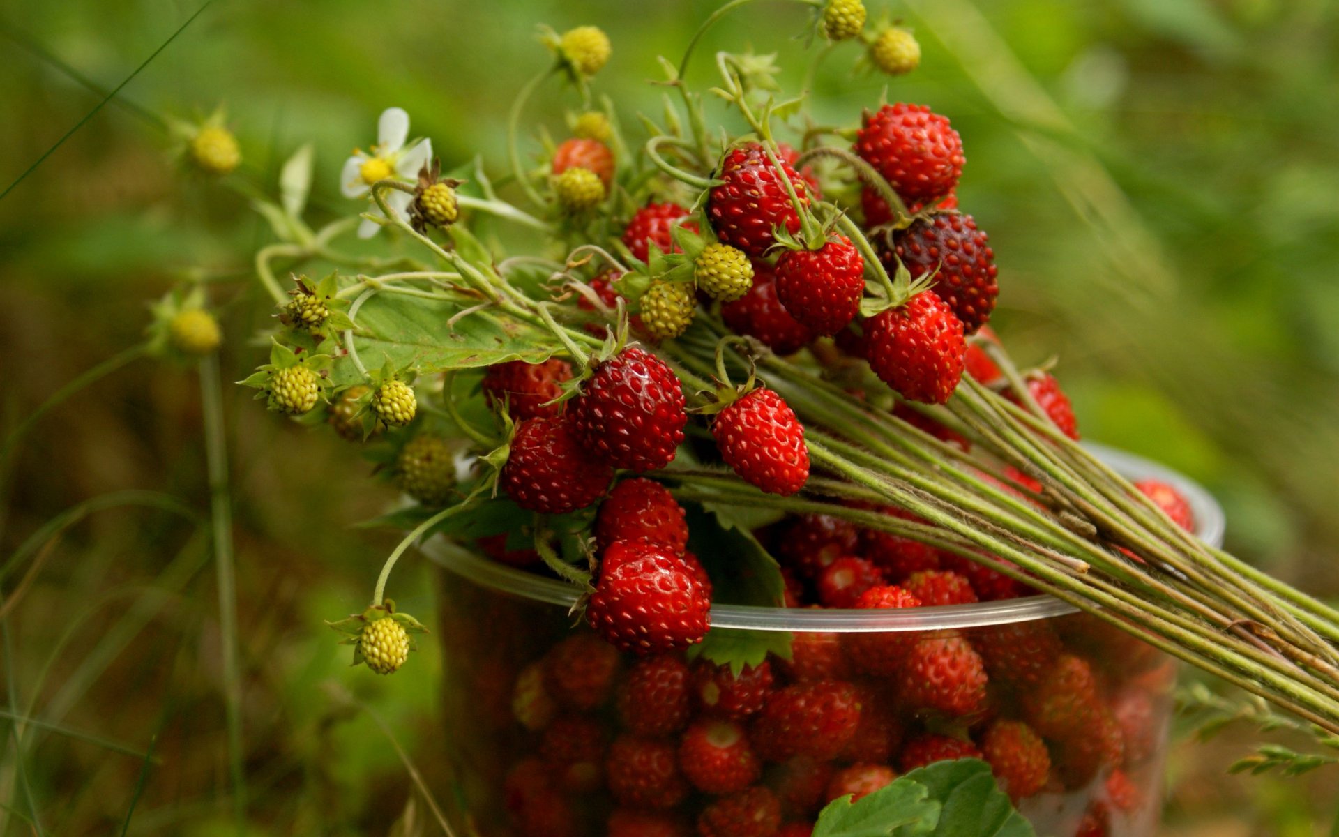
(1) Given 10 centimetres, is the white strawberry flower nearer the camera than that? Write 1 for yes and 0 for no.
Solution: 0
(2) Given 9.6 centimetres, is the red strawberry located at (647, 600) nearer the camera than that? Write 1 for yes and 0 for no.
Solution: 0
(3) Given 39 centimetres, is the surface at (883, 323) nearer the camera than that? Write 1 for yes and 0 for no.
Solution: 1
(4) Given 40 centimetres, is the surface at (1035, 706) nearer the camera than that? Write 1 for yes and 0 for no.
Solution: 1
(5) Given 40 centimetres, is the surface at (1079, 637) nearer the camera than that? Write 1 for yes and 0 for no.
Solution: 1
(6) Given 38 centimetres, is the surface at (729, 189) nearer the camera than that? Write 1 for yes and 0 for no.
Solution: 1
